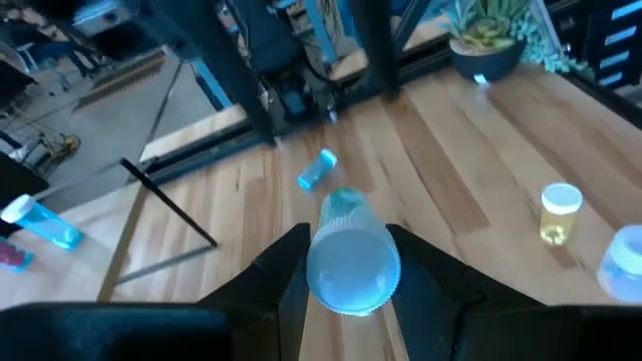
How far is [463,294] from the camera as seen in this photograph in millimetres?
62

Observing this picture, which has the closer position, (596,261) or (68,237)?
(596,261)

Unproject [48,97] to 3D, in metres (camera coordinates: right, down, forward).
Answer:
(-4.203, -1.310, 4.921)

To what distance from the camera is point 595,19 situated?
19.60 inches

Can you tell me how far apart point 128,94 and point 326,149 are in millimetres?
4368

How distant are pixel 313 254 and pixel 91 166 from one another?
3.63m

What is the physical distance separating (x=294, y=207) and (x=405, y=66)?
30.8 centimetres

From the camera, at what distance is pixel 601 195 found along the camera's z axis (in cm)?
30.9

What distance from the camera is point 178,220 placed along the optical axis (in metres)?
0.54

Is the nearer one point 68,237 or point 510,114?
point 68,237

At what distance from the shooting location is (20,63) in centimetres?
459.2

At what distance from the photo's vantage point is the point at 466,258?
318mm

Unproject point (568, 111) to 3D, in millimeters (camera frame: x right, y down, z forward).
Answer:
(294, -86, 386)

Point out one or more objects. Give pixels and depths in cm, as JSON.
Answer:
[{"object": "teal bottle", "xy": [352, 257], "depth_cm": 8.3}, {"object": "blue bottle", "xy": [317, 170], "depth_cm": 46.4}]

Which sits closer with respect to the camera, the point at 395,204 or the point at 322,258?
the point at 322,258

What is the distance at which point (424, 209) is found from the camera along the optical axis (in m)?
0.37

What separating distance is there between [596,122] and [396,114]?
24.2cm

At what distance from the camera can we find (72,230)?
32.3 cm
